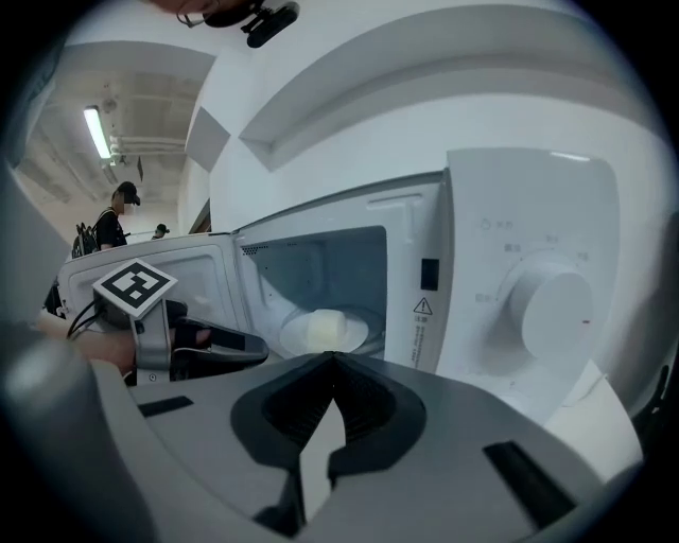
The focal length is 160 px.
From this vantage point, how far off is the spot at 340,344 in inches? Tell me briefly. About 8.9 in from the camera.
The spot at 439,233 is how far from the spot at 340,344 in inches? Tell me briefly. It's about 7.9 in.
Let me know the depth of the spot at 220,263. Answer in inches. Tell me briefly. Approximately 9.8 in.
